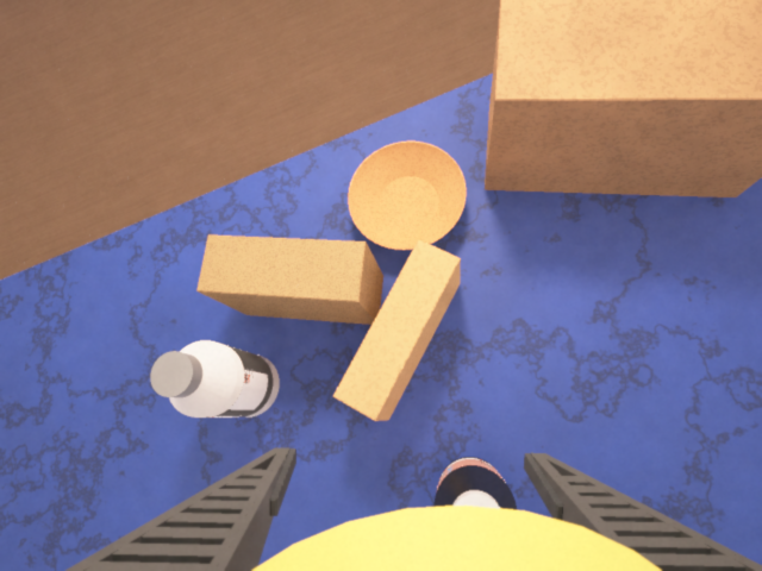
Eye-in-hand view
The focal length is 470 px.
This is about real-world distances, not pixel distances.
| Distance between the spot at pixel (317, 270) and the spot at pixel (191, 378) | 11.3 centimeters |
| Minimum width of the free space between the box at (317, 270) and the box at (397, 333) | 1.2 centimeters |
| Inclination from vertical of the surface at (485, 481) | 30 degrees |
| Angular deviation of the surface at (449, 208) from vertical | 50 degrees |
